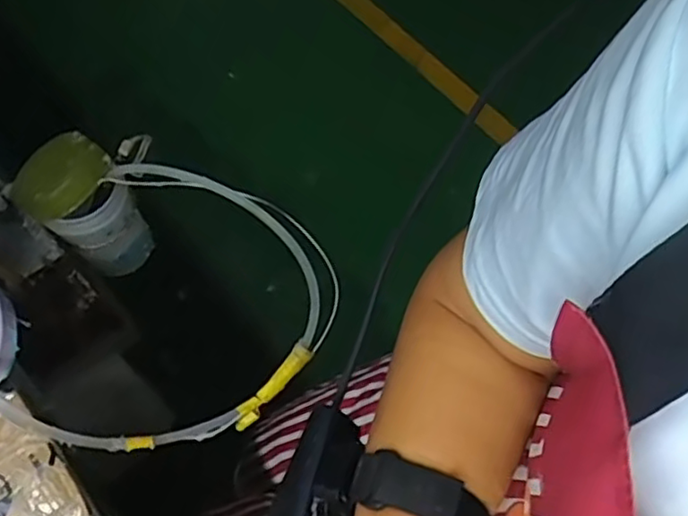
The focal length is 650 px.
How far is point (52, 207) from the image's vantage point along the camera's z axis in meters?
0.509

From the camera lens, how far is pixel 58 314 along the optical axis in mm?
580

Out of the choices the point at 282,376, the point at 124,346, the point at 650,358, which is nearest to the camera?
the point at 650,358

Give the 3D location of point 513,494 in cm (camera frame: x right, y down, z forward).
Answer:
(9.2, 12.8, 34.8)

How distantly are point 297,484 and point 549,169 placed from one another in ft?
0.645

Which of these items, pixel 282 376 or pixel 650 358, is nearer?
pixel 650 358

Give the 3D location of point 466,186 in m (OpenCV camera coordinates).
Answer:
(0.277, -0.161, 1.469)

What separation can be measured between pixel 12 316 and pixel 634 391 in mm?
355

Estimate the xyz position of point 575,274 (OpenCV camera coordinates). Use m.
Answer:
(0.089, 0.006, 0.248)

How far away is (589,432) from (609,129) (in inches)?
4.02

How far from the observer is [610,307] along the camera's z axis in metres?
0.198

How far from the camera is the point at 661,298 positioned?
18.7 centimetres

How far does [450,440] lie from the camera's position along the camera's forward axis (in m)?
0.304

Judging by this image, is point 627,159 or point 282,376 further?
point 282,376

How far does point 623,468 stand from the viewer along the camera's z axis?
0.618 ft

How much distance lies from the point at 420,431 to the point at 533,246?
0.107 meters

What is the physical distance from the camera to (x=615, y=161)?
21.5cm

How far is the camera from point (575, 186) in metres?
0.237

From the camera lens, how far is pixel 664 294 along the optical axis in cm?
18.7

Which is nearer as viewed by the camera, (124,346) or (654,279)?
(654,279)

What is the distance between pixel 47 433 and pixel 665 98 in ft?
1.211

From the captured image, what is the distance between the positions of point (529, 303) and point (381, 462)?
104 mm

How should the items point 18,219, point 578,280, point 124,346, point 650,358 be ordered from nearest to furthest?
point 650,358, point 578,280, point 18,219, point 124,346
